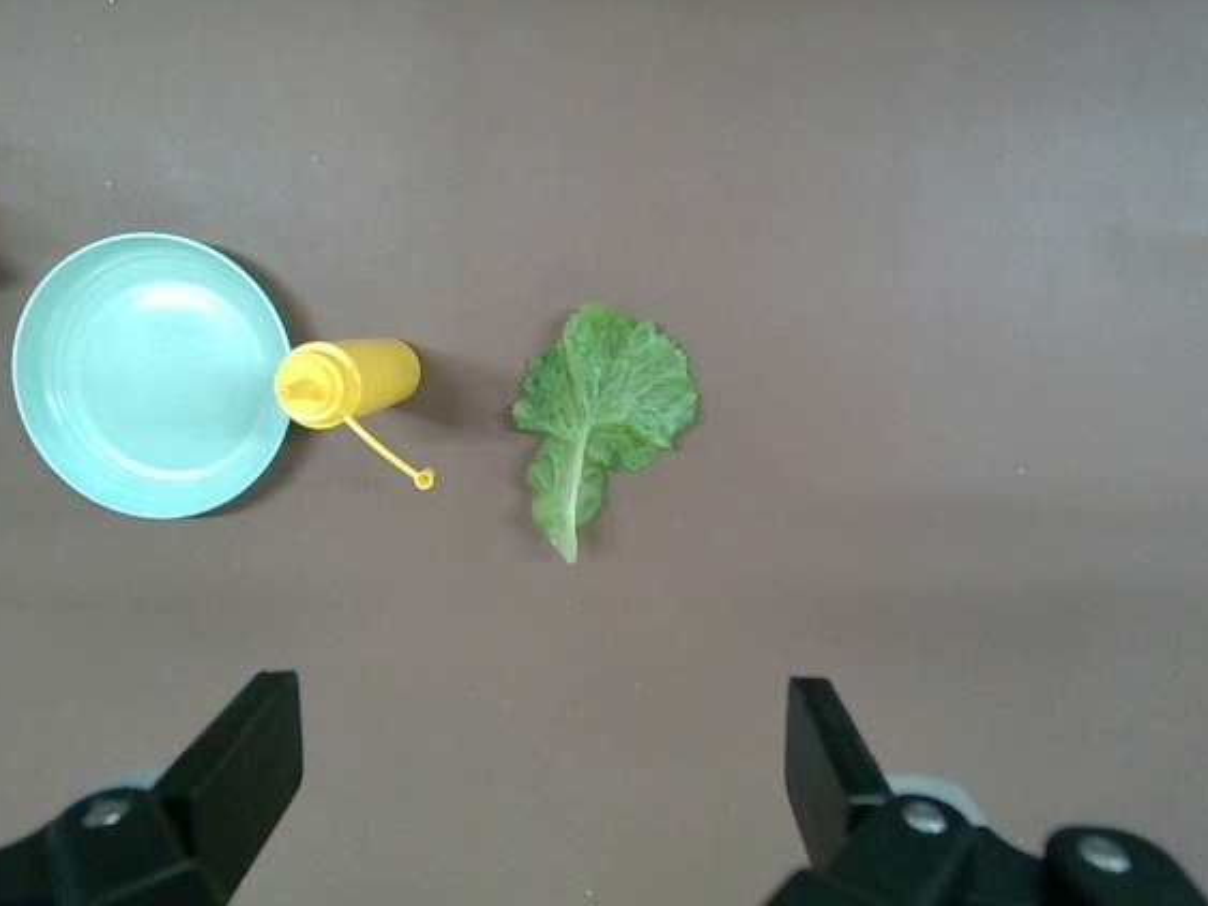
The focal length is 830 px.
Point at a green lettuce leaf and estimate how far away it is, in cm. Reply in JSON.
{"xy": [608, 396], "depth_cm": 57.2}
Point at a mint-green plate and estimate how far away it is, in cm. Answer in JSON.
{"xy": [151, 346], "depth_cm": 58.8}
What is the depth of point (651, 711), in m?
0.611
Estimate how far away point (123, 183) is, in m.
0.584
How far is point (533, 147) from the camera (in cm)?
57.4
